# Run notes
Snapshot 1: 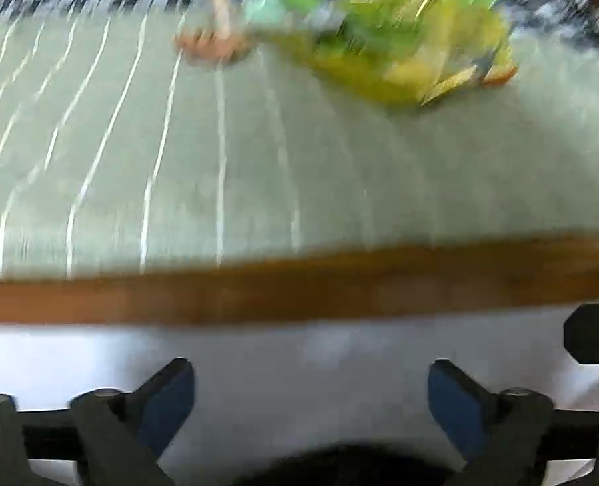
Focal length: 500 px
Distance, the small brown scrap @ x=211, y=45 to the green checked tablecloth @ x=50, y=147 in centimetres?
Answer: That's roughly 15.9 centimetres.
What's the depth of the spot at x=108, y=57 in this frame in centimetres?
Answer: Roughly 32.9 centimetres from the viewpoint.
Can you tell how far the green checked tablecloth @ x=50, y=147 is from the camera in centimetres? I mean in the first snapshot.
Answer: Approximately 22.8 centimetres.
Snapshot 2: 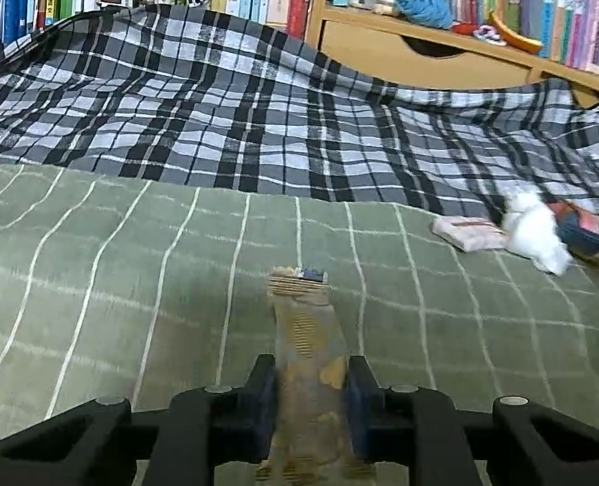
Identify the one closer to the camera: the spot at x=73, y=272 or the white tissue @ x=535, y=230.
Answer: The spot at x=73, y=272 is the nearer one.
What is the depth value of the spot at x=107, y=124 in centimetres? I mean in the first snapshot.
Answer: Its depth is about 25.1 centimetres.
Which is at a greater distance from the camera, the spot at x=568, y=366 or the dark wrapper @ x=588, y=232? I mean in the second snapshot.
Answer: I think the dark wrapper @ x=588, y=232.
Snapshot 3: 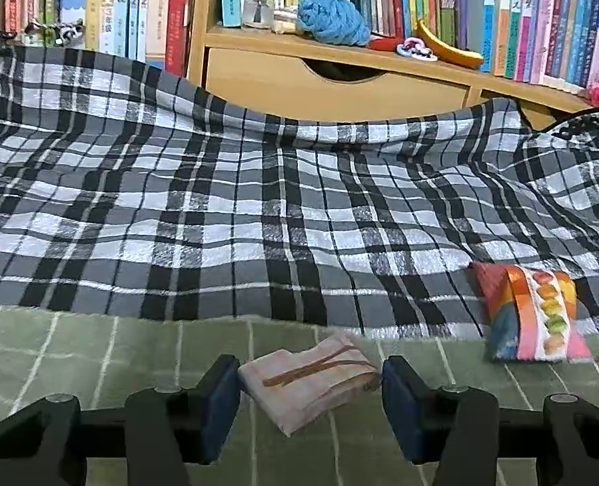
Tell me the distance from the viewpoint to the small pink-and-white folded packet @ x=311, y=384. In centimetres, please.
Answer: Looks like 14.1 centimetres.
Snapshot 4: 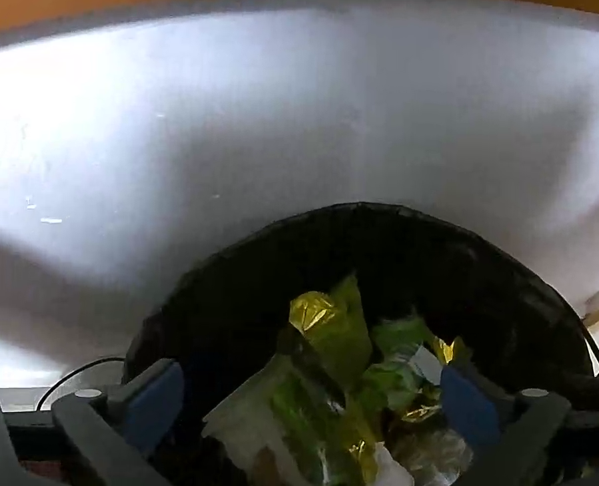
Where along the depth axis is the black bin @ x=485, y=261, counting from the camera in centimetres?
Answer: Estimated at 33.7 centimetres.
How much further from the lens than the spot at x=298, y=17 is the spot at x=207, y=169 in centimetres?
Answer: It's 8.0 centimetres farther away.
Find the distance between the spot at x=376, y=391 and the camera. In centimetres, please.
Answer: Estimated at 33.1 centimetres.
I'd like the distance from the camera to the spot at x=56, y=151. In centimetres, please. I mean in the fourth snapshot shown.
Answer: Close to 25.7 centimetres.
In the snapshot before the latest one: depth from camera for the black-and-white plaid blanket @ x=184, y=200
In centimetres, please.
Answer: Looks like 31.6 centimetres.
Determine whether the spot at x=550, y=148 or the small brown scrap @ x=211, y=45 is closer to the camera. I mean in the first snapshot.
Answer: The spot at x=550, y=148 is the nearer one.
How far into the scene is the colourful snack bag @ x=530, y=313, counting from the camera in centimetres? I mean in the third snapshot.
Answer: About 22.0 centimetres from the camera.
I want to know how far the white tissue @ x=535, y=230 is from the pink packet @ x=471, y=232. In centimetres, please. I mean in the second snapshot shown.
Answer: My estimate is 4.4 centimetres.
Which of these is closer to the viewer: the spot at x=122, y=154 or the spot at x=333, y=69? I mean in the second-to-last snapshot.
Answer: It's the spot at x=122, y=154.
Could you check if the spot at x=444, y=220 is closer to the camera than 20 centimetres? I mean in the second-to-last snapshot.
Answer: no
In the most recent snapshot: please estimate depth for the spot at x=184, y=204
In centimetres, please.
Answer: Estimated at 31.7 centimetres.
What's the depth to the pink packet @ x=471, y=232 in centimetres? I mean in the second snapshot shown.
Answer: It's roughly 27.8 centimetres from the lens.
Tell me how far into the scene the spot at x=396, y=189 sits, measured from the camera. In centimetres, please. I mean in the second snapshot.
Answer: Roughly 32.8 centimetres from the viewpoint.
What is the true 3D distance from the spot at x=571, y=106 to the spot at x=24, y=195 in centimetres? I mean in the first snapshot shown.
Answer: ~39.8 centimetres
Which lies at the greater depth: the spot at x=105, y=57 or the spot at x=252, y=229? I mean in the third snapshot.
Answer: The spot at x=105, y=57, it's more distant.
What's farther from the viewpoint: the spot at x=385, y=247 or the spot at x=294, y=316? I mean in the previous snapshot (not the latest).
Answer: the spot at x=385, y=247
